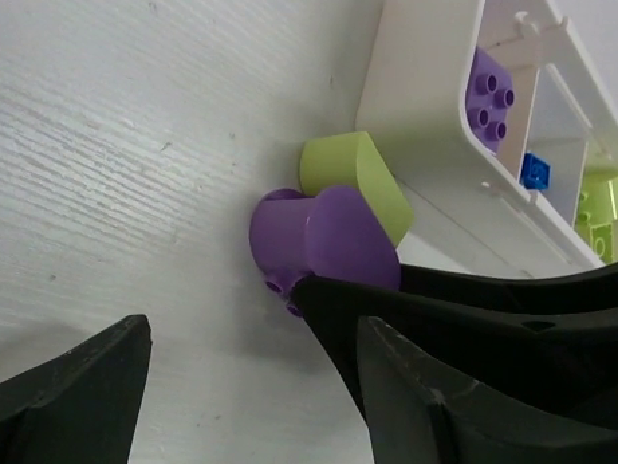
Looking at this photo, what's the depth of the surface at (43, 7)?
=> 0.151m.
Looking at this photo, what's the depth of the surface at (26, 425)?
=> 0.071m.
Looking at this photo, what's the depth of the surface at (248, 345)?
=> 0.204m.
Looking at this photo, what's the depth of the surface at (405, 19)?
=> 0.245m.
Looking at this photo, what's the depth of the surface at (435, 204)?
=> 0.293m.
